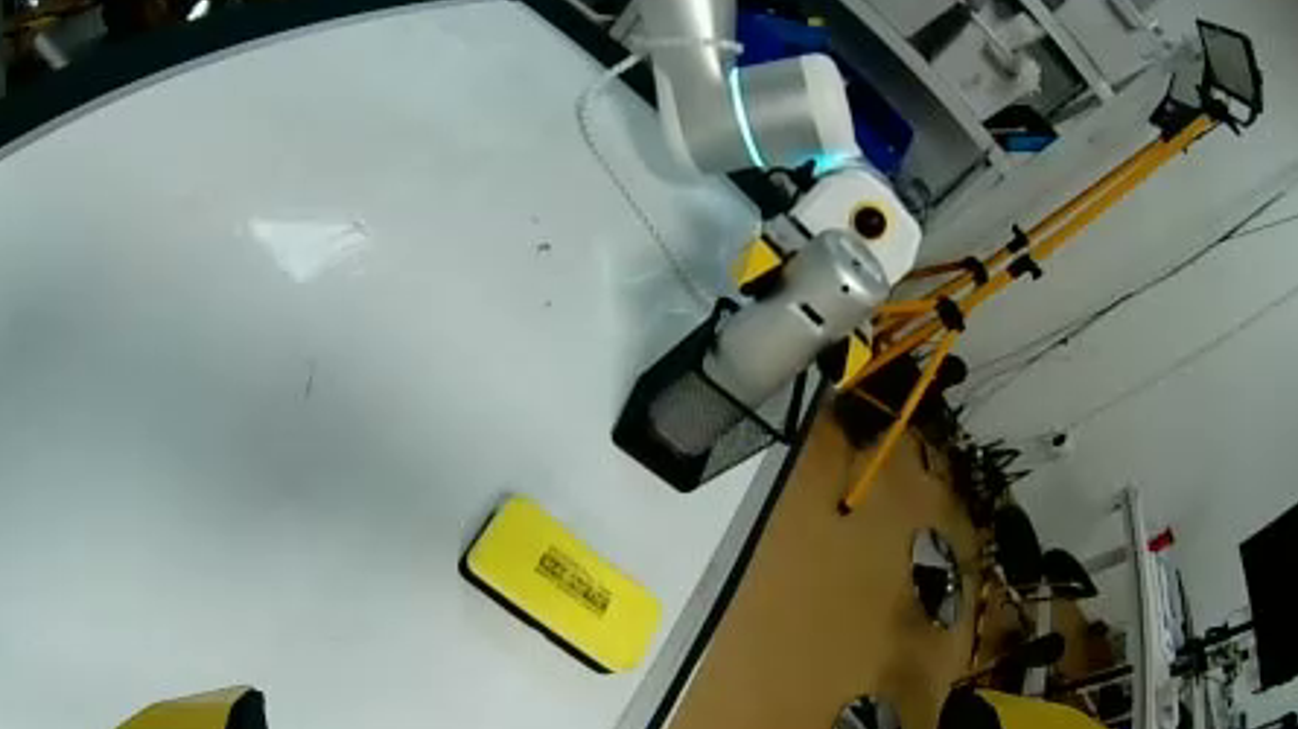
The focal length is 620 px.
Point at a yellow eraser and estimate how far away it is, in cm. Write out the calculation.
Position in the image: (523, 561)
Endpoints: (483, 528), (648, 649)
Size in the image = sqrt((648 - 483)^2 + (649 - 528)^2) = 205 px
Physical size ≈ 11.2 cm
Depth = focal length * physical size / size in the image = 620 * 11.2 / 205 = 33.9 cm
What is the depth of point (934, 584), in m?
1.912
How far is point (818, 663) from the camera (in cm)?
151.4
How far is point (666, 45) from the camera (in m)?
0.441
